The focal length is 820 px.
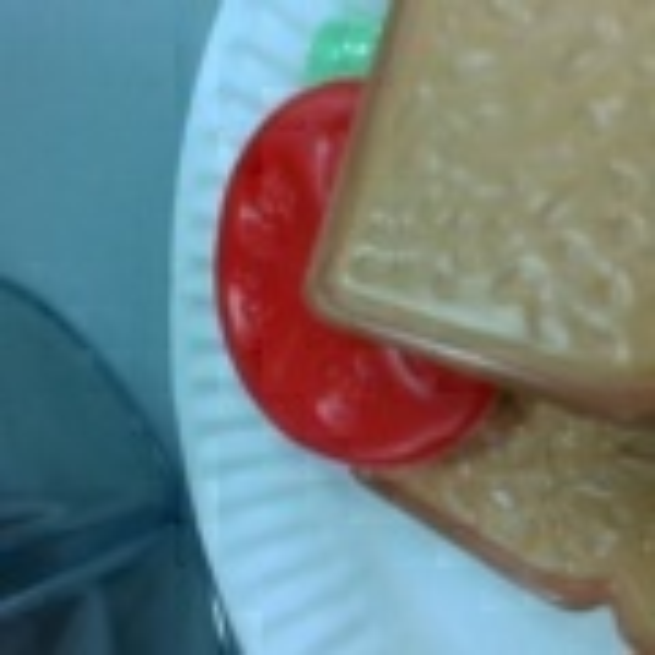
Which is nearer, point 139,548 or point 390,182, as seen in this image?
point 390,182

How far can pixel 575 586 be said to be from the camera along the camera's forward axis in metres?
0.127

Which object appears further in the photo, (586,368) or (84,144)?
(84,144)

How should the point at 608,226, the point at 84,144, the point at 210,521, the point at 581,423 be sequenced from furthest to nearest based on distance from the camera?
1. the point at 84,144
2. the point at 210,521
3. the point at 581,423
4. the point at 608,226

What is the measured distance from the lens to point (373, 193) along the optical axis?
4.35 inches

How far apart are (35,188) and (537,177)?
0.600 feet

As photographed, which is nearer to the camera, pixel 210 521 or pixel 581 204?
pixel 581 204

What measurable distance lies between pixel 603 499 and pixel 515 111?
0.058 metres

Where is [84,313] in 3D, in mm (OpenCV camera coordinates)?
(-77, -11, 238)

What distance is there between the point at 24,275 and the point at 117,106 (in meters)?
0.066

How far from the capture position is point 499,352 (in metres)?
0.101

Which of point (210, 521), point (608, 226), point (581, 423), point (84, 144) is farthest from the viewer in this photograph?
point (84, 144)

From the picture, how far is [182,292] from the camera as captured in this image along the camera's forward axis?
18.0cm

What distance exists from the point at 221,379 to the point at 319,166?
0.060m

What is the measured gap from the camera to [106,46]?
0.701ft

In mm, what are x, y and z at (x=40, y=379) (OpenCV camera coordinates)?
(-90, 7, 238)

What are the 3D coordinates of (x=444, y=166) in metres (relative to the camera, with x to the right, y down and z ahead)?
(0.011, -0.024, 0.105)

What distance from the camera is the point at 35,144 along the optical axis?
0.773 feet

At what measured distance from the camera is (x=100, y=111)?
0.720 ft

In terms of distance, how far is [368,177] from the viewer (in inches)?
4.37

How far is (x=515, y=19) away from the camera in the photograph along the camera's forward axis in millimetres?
101

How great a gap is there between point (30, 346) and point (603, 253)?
0.636ft

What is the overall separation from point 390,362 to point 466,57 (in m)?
0.048
